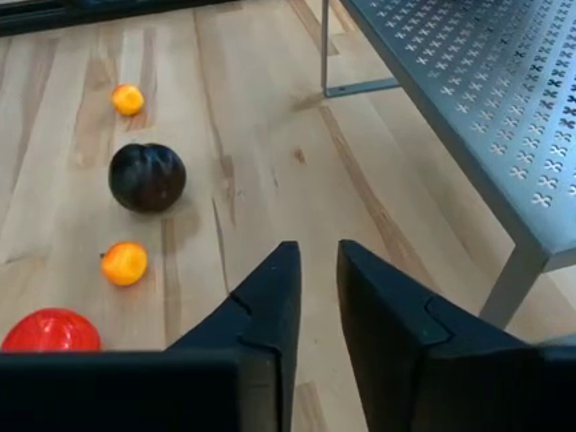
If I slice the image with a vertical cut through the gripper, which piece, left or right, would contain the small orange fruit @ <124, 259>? left
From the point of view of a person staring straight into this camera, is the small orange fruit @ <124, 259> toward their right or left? right
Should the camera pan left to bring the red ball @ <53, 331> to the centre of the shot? yes
